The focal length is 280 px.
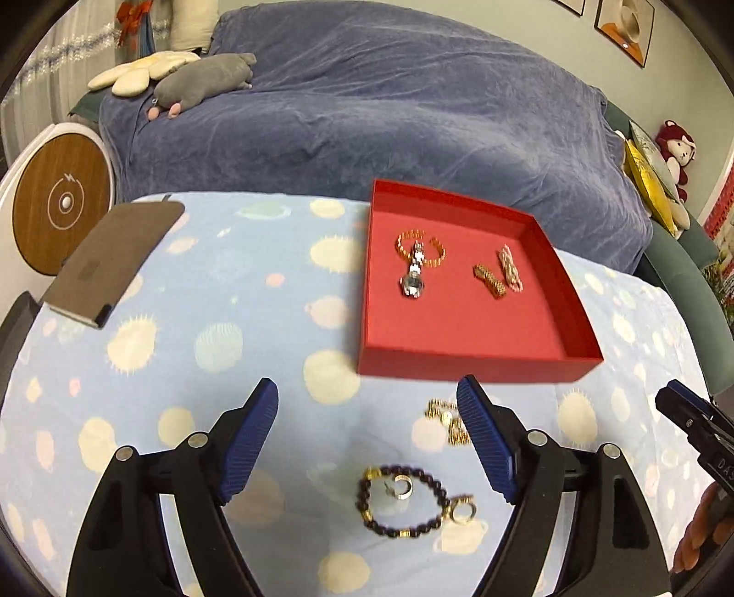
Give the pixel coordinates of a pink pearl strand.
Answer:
(509,273)

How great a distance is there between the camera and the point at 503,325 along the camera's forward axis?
0.28 meters

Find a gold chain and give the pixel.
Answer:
[447, 420]

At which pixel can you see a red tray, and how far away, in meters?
[472,364], 0.204 meters

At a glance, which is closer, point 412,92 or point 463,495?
point 463,495

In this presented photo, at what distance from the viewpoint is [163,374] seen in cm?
19.2

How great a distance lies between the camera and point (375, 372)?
218 millimetres

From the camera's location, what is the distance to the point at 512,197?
2.422 feet

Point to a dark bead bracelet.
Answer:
(404, 503)

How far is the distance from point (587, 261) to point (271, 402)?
0.56m

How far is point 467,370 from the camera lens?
213 mm

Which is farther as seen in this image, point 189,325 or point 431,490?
point 189,325

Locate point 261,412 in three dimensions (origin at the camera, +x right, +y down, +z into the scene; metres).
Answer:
(-0.038, 0.037, 0.093)

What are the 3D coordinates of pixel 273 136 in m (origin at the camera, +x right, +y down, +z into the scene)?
(-0.265, -0.477, 0.653)

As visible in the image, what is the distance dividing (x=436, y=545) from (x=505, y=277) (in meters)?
0.30

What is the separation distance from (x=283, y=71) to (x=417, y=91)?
0.57 meters

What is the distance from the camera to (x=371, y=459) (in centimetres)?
18.5

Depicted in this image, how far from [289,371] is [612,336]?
0.43m

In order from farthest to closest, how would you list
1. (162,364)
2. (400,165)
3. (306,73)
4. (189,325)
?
(306,73)
(400,165)
(189,325)
(162,364)

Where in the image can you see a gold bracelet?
[434, 262]

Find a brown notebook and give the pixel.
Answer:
(114, 256)

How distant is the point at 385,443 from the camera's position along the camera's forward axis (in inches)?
7.60

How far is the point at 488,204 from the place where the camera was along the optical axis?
34.7cm
